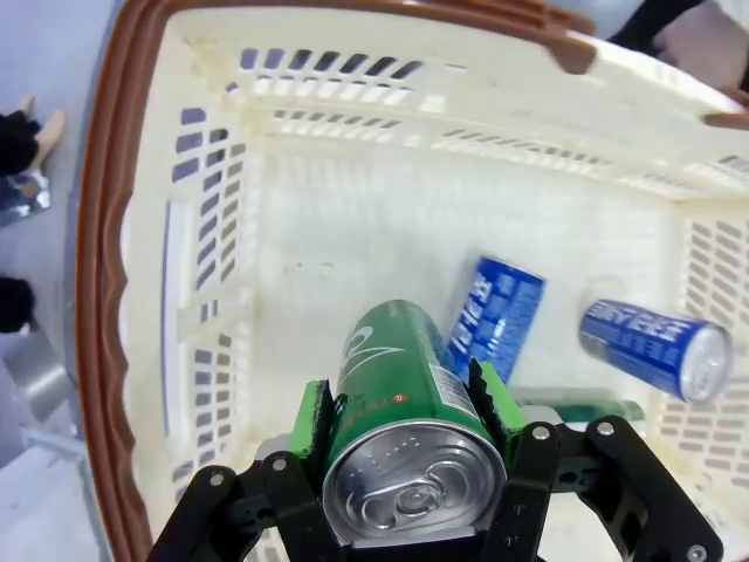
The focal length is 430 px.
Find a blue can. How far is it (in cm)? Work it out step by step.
Position in the image: (493, 327)
Edges: (460, 312), (526, 337)
Size in the image = √((526 - 460)² + (337 - 312)²) = 71 px
True size ≈ 4.8 cm
Depth = focal length · true size / size in the image = 430 · 4.8 / 71 = 29.1 cm
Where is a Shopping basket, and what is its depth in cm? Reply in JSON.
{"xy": [302, 164], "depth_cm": 30.3}
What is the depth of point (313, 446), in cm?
10.9
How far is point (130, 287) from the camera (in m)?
0.12
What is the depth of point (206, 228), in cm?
20.2
